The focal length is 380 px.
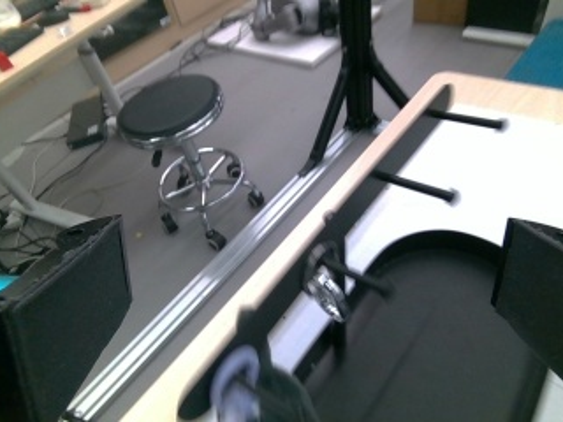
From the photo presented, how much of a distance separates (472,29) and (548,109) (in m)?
1.749

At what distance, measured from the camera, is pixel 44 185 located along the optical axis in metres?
1.706

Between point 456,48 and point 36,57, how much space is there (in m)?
1.841

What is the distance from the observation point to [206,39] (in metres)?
2.425

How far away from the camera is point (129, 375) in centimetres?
102.2

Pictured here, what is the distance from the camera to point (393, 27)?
2.208m

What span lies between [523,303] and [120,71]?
2.590 m

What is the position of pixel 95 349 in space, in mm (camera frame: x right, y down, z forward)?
(-38, 29, 77)

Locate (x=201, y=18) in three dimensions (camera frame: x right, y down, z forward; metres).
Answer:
(-0.550, -1.322, 2.581)

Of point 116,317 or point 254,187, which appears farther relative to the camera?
point 254,187

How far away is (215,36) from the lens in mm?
2431

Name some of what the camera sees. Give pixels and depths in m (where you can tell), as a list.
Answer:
- blurred toy (252, 396): 0.159 m
- metal ring (326, 287)

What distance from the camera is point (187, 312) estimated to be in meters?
1.129

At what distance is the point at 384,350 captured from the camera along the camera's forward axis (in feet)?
1.077

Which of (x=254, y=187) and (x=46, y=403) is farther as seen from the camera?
(x=254, y=187)

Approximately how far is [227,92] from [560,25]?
1443mm

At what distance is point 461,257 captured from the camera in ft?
1.222

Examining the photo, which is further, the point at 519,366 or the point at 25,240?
the point at 25,240
